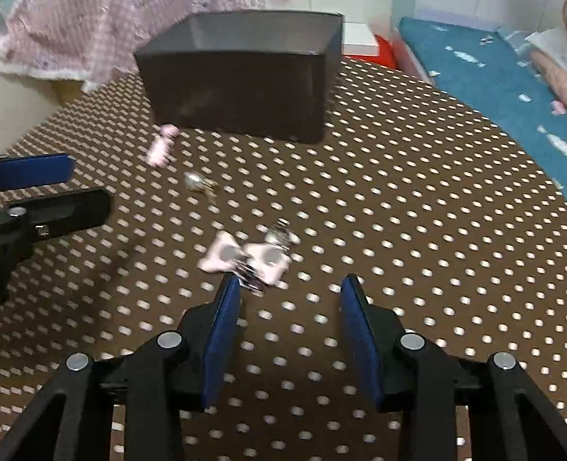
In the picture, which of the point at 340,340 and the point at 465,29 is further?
the point at 465,29

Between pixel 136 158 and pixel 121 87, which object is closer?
pixel 136 158

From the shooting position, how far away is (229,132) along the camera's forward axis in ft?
0.740

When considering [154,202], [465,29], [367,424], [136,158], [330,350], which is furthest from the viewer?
[465,29]

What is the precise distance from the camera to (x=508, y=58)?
3.018ft

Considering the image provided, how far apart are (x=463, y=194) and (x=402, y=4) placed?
1.371 m

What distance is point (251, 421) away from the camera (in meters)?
0.116

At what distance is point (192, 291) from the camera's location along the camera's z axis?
0.503 feet

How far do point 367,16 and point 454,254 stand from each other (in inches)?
56.63

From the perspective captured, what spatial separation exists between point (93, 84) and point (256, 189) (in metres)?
0.712

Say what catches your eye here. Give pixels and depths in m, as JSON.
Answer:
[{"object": "blue bench", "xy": [546, 156], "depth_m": 0.589}]

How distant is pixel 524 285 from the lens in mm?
139

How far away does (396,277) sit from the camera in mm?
151

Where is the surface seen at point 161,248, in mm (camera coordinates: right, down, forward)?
(-69, 11, 170)

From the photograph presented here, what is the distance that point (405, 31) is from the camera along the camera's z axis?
3.468 feet

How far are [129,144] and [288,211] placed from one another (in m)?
0.150

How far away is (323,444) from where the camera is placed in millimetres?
108

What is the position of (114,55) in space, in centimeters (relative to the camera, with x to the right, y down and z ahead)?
(-42.0, -41.7, 61.0)
